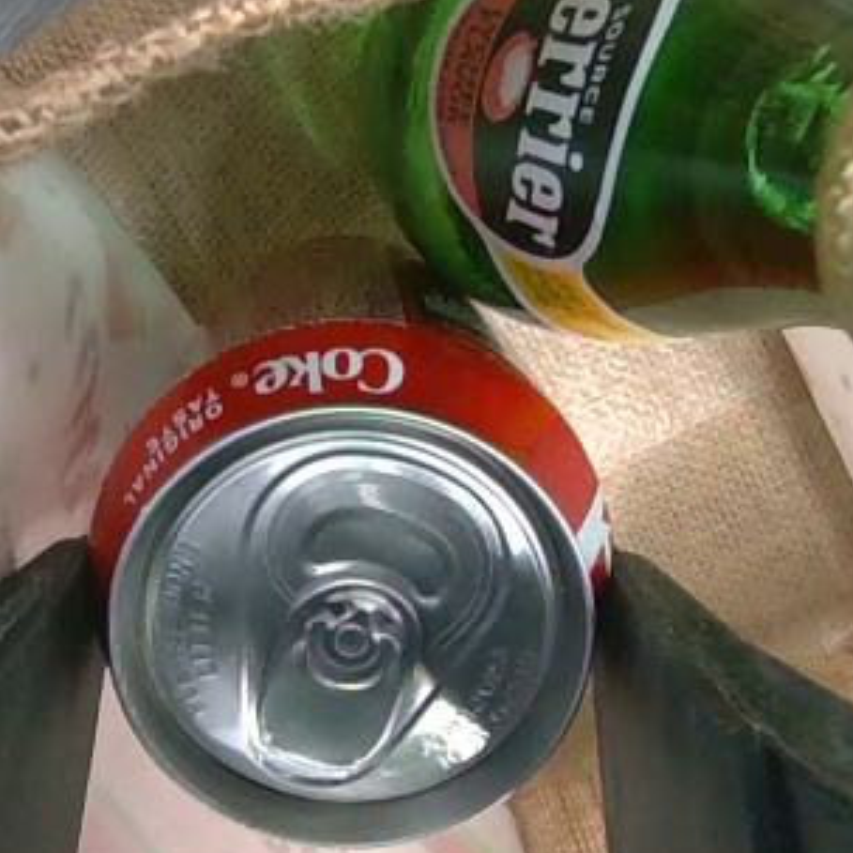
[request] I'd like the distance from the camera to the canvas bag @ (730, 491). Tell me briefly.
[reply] 266 mm.
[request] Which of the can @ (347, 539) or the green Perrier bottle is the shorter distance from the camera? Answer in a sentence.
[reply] The green Perrier bottle sits closer.
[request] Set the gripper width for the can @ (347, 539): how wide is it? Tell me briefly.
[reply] Approximately 62 mm.
